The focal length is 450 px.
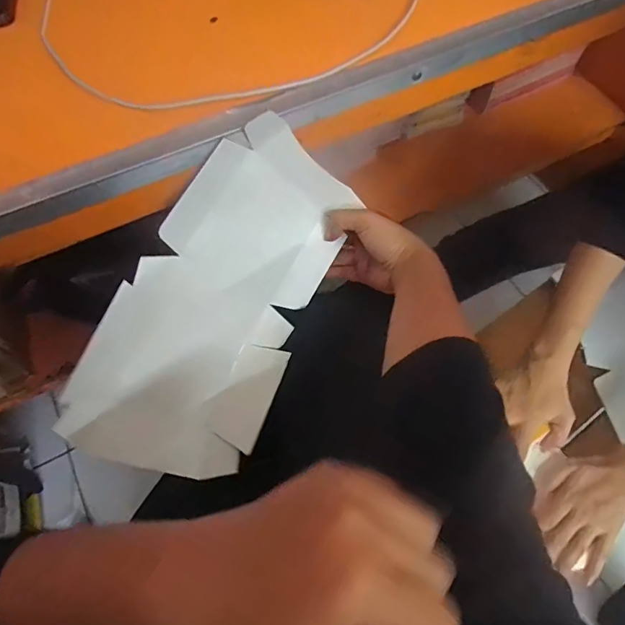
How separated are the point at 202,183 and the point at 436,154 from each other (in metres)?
0.941

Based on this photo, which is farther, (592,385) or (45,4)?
(592,385)

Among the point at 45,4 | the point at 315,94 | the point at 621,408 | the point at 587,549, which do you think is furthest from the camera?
the point at 621,408

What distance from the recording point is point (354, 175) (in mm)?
1104

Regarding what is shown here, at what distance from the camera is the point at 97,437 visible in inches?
15.02

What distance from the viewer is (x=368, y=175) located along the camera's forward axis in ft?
3.704

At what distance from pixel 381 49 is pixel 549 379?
0.420 m

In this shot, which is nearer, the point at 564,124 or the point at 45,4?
the point at 45,4

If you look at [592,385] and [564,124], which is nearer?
[592,385]

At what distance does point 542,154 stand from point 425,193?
0.319 m

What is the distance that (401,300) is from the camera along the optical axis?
0.392 m

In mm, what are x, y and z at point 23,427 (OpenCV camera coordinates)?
(-623, 247, 978)

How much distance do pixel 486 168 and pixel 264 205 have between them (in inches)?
38.47

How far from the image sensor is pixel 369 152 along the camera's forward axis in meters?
1.086

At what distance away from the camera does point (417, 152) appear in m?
1.142

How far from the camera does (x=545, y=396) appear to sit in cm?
55.4

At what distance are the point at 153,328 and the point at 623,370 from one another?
2.208 ft

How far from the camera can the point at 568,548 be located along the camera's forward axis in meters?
0.541

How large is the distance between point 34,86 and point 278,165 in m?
0.232

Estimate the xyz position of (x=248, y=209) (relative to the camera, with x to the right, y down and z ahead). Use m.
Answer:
(-0.058, -0.092, 0.408)

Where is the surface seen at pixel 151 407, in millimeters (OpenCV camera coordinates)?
(-144, 85, 407)

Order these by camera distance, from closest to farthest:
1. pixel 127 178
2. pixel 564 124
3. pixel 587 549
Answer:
pixel 127 178
pixel 587 549
pixel 564 124

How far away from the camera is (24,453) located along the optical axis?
3.291 feet
